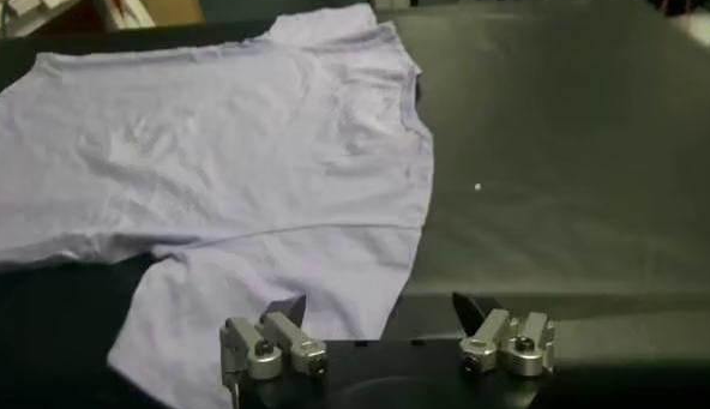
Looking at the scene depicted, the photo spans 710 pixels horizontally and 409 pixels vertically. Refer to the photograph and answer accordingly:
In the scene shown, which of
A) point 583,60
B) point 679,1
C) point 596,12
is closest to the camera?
point 583,60

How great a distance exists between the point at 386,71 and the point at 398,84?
37 millimetres

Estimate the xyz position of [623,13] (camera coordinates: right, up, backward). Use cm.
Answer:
(38.6, 27.4, -55.9)

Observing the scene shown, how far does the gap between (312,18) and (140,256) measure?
0.46m

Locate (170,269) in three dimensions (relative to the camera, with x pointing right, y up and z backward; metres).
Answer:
(-0.134, -0.047, -0.289)

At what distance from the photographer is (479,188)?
33.2cm

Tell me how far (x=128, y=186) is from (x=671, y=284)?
44.2 centimetres

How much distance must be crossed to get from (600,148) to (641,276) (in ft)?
0.47

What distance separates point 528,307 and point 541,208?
0.10 m

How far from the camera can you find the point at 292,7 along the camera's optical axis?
3050 millimetres

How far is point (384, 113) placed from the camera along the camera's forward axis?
1.398 ft

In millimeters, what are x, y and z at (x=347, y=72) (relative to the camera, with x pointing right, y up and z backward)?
(-10, 165, -496)

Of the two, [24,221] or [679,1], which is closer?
[24,221]

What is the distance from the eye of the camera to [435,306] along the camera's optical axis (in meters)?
0.26

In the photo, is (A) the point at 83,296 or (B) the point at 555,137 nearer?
(A) the point at 83,296

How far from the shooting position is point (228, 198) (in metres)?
0.35

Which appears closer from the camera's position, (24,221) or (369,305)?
(369,305)

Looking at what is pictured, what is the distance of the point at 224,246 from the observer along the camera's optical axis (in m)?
0.31

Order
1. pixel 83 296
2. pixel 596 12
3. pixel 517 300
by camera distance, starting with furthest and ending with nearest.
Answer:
1. pixel 596 12
2. pixel 83 296
3. pixel 517 300

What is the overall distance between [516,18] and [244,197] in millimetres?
485

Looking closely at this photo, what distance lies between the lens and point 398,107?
43.1 centimetres

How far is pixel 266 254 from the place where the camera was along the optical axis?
0.30 meters

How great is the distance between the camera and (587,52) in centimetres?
48.9
